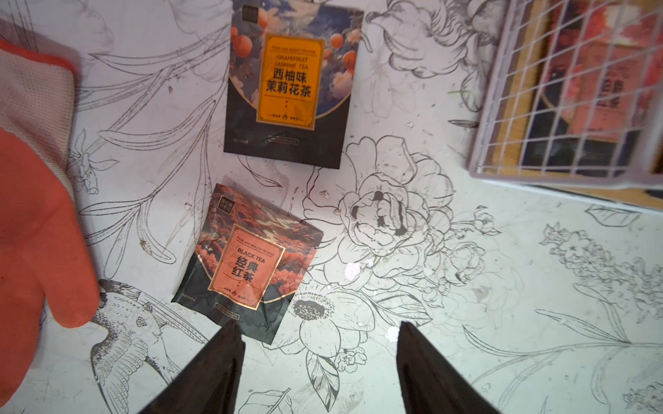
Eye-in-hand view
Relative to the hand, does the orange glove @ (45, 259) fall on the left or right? The orange glove @ (45, 259)? left.
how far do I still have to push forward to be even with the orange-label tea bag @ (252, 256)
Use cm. 6.3 centimetres.
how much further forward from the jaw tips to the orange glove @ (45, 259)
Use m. 0.055 metres.
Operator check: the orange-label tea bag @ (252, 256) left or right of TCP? Left, no doubt.
